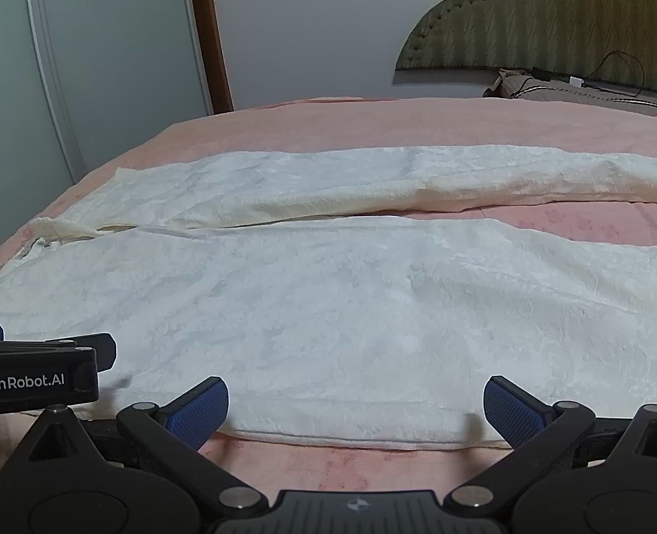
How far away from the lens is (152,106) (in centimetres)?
112.2

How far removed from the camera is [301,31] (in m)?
1.293

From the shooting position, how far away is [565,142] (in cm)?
39.7

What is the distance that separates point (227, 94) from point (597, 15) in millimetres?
1462

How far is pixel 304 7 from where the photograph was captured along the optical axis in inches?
48.69

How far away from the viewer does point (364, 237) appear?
0.246 m

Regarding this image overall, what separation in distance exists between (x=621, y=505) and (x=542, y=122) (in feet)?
1.802

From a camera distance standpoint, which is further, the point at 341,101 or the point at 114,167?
the point at 341,101

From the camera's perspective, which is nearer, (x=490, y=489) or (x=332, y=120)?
(x=490, y=489)

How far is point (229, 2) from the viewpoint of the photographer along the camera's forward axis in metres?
1.256

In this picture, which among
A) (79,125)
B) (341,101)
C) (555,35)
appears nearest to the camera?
(341,101)

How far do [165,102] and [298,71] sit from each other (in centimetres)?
51.7

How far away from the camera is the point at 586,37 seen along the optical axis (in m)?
1.000

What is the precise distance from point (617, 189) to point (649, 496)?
1.066ft

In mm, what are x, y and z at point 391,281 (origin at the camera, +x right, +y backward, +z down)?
(34, -212, 8)

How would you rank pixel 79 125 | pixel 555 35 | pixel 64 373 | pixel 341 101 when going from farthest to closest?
1. pixel 555 35
2. pixel 79 125
3. pixel 341 101
4. pixel 64 373

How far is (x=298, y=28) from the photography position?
4.228 feet

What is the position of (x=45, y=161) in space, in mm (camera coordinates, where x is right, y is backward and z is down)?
(-674, -724, -256)

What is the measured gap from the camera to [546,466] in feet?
0.191

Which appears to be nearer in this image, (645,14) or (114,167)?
(114,167)

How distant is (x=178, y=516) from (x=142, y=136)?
1273 mm

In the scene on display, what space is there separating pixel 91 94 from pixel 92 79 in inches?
1.78

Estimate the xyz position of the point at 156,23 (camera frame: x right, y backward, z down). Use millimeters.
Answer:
(-615, -1076, -849)
